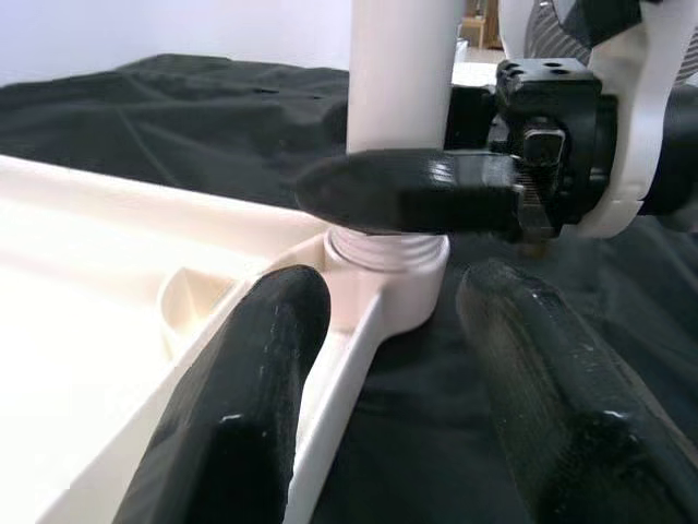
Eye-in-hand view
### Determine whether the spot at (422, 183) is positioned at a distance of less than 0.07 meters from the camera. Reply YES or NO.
NO

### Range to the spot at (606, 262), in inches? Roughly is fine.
approx. 10 inches

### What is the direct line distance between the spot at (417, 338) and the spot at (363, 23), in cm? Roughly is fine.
approx. 13 centimeters

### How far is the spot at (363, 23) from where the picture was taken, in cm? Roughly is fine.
approx. 15 centimeters

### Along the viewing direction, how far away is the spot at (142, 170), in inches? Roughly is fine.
approx. 13 inches

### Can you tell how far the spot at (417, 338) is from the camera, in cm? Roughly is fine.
approx. 21 centimeters

